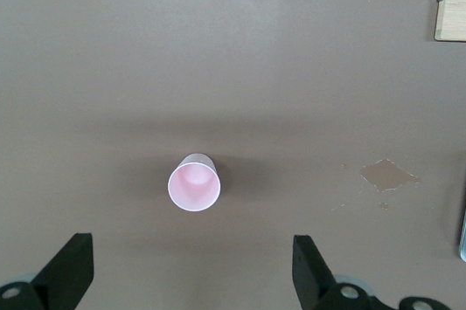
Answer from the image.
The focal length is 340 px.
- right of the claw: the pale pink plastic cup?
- nope
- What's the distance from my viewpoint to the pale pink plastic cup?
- 57.0 cm
